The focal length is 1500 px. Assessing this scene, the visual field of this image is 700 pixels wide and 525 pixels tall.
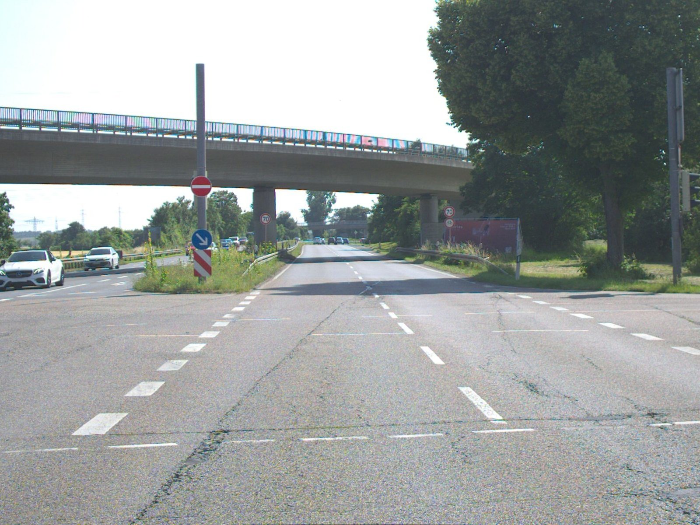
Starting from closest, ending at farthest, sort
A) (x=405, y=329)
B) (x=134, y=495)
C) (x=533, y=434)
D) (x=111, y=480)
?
(x=134, y=495), (x=111, y=480), (x=533, y=434), (x=405, y=329)

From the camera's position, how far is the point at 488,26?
170 ft

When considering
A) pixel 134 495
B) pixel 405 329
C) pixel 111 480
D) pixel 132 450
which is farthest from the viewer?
pixel 405 329

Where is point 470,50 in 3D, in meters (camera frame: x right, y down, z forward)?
(4.20, -7.37, 52.35)

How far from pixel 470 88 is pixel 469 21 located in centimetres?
235

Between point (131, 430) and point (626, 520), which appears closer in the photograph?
point (626, 520)

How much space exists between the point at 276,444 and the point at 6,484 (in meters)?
2.44

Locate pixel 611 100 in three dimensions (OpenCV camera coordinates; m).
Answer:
(8.53, -5.25, 48.82)

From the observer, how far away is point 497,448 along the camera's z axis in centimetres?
1091

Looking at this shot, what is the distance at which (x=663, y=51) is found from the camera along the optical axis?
50.0 metres

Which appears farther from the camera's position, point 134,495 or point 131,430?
point 131,430

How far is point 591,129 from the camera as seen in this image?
50.2 m

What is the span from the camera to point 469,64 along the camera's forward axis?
173 feet

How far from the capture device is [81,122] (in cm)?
7238

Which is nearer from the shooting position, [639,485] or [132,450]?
[639,485]

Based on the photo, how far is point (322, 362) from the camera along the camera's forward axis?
18616 mm

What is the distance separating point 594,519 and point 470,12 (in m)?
45.7

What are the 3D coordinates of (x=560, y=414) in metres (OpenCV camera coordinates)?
(1.82, 1.31, 12.99)

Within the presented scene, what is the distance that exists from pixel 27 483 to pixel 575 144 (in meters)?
46.4

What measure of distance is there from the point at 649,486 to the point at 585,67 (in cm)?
4328

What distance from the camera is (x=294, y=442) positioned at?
11.2 m

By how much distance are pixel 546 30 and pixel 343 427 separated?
1624 inches

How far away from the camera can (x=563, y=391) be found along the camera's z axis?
15018 millimetres
